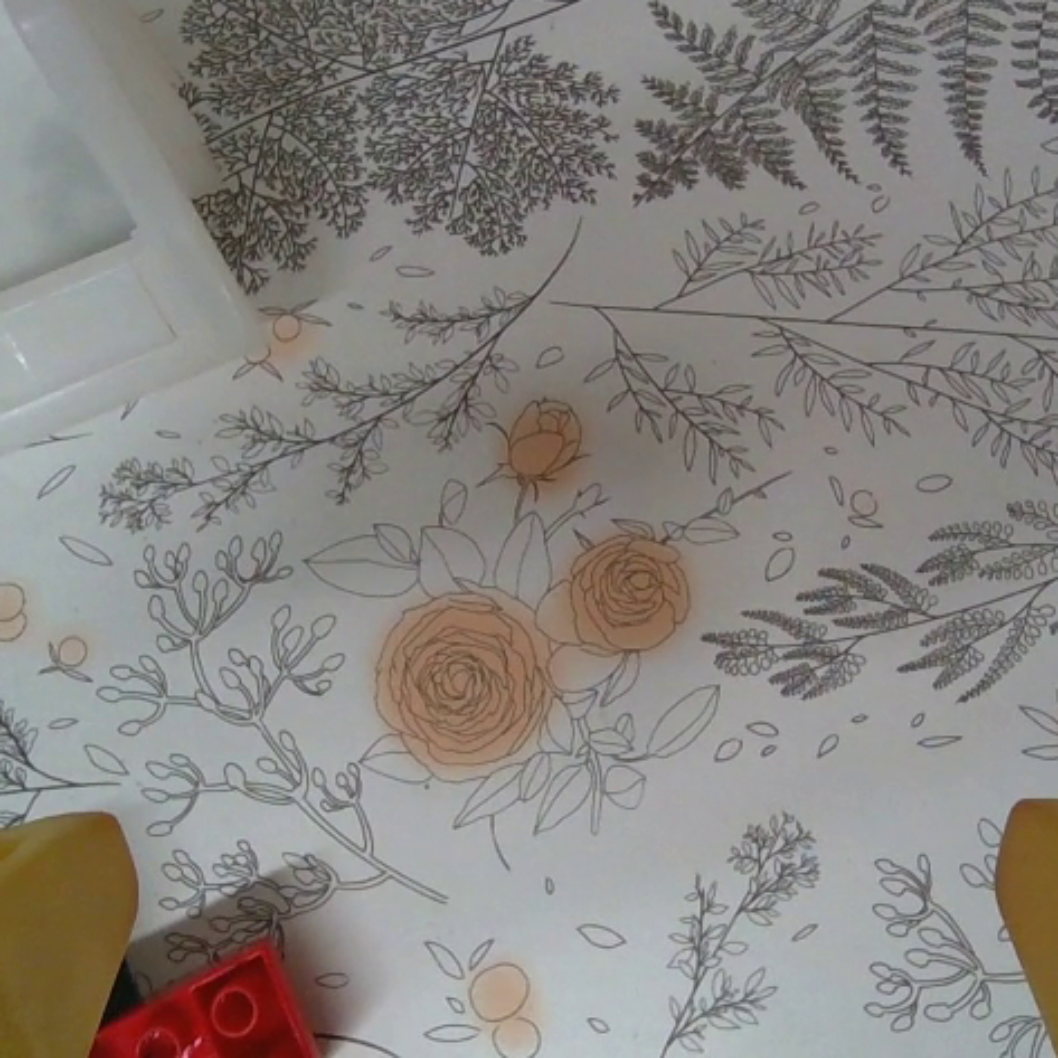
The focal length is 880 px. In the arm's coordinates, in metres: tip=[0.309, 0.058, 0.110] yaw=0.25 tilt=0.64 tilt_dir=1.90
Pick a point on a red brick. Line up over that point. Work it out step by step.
Red brick: pixel (206, 1018)
Where the gripper would land: (590, 772)
Error right in the image ~ -0.074 m
Error up in the image ~ -0.043 m
Image right, in the arm's axes = (cos(yaw), sin(yaw)) = (cos(0.25), sin(0.25)) = (0.969, 0.247)
Image up, in the arm's axes = (-sin(yaw), cos(yaw)) = (-0.247, 0.969)
Move = error right * image right + error up * image up = -0.074 * (0.969, 0.247) + (-0.043) * (-0.247, 0.969) = (-0.061, -0.060) m
Target = tip + move = (0.309, 0.058) + (-0.061, -0.060) = (0.248, -0.002) m
Length of the move = sqrt((-0.061)**2 + (-0.060)**2) = 0.086 m
Lined up already (within 0.02 m)? 0.086 >= 0.02, so no
